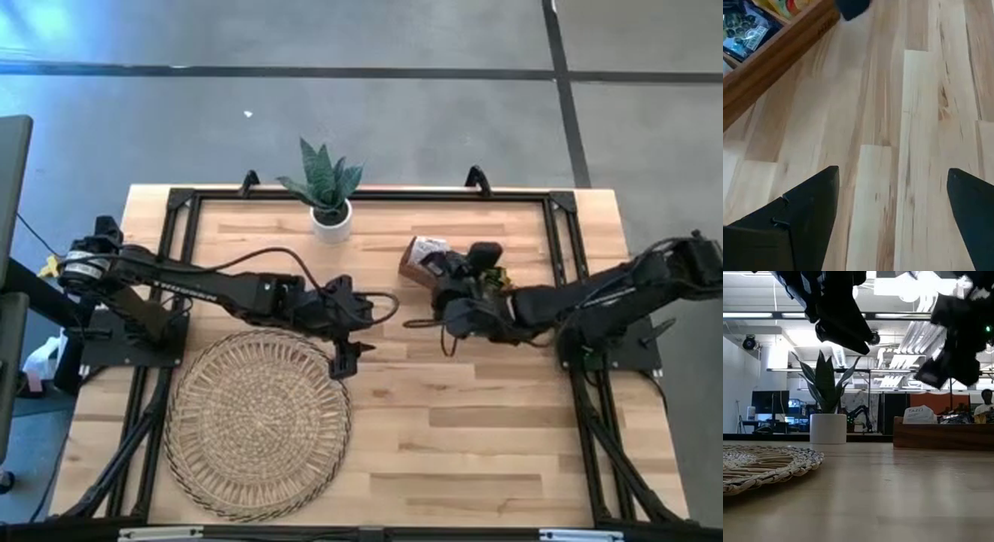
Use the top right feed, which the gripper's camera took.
left/right distance from the fingertips to the wooden tray at [755, 71]
(in cm) Roughly is fine. Don't use digits. Answer: Left fifteen centimetres.
How far ahead, along the approach direction, is the wooden tray at [755, 71] from the gripper fingers? (in cm) Roughly is fine. Don't use digits. Answer: Nineteen centimetres.
